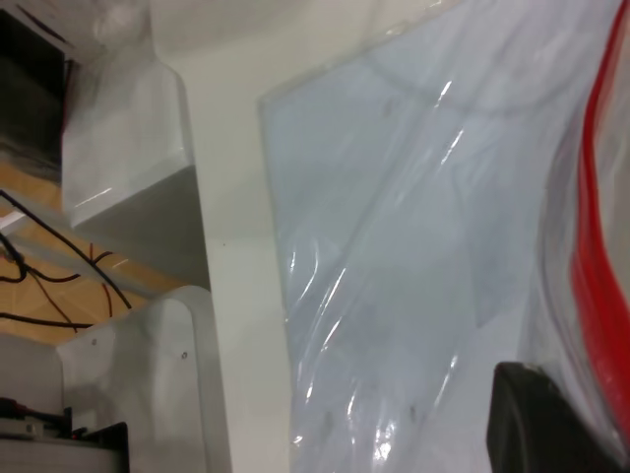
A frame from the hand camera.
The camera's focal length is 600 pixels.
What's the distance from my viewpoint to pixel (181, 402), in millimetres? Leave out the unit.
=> 701
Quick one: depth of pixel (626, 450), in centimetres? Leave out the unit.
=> 11.0
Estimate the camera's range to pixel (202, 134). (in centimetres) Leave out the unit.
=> 41.6
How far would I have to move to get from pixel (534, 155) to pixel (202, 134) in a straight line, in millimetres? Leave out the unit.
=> 225
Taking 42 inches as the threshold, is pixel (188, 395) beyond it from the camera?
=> No.
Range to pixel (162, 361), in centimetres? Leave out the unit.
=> 73.6
